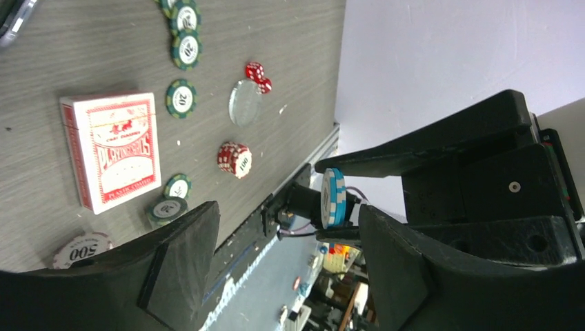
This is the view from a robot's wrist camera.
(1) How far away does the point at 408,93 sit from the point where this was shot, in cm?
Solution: 71.2cm
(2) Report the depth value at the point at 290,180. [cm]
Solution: 62.7cm
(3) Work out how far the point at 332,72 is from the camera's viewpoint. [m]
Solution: 0.698m
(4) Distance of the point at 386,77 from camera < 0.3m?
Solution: no
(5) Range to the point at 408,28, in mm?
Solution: 641mm
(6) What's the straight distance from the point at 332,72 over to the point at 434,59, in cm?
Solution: 22.3cm
